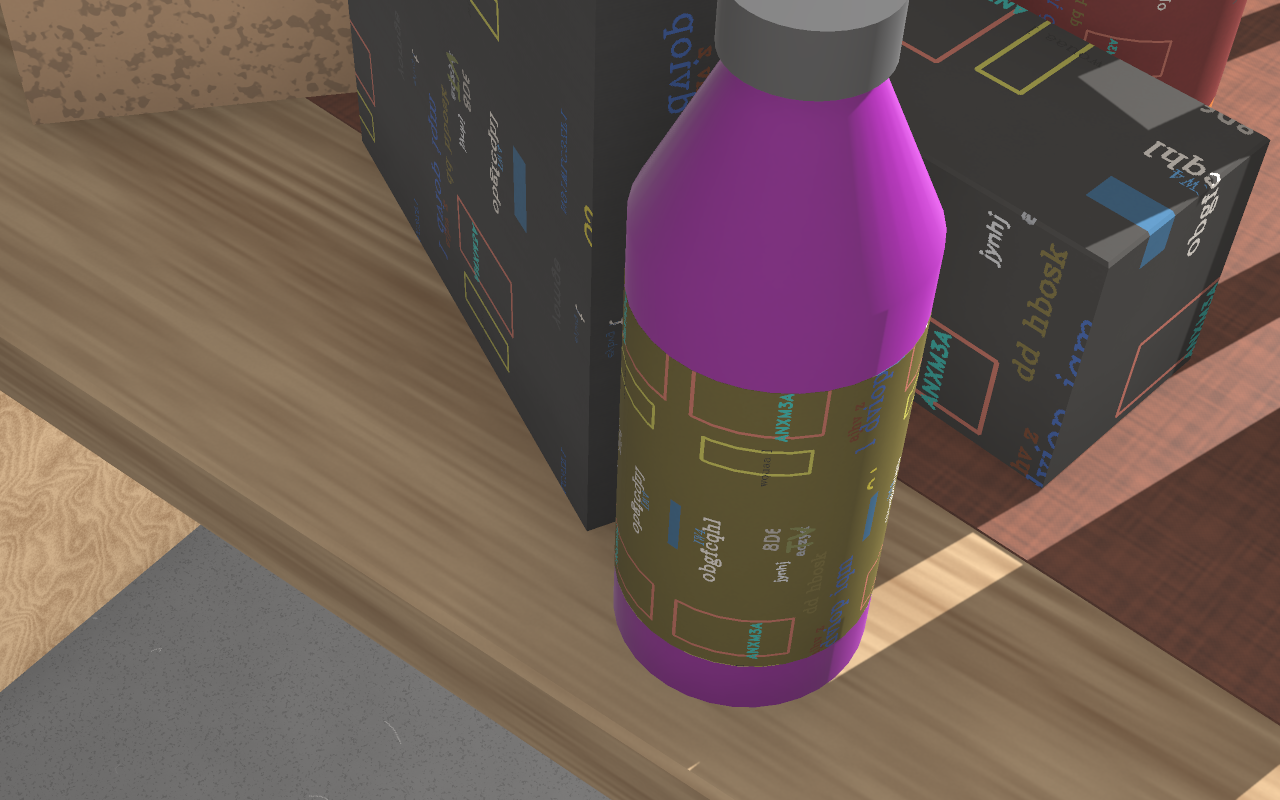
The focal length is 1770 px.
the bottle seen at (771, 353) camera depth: 29.8 cm.
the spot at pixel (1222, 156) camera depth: 39.2 cm.
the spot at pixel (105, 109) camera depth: 50.1 cm.
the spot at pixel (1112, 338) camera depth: 39.4 cm.
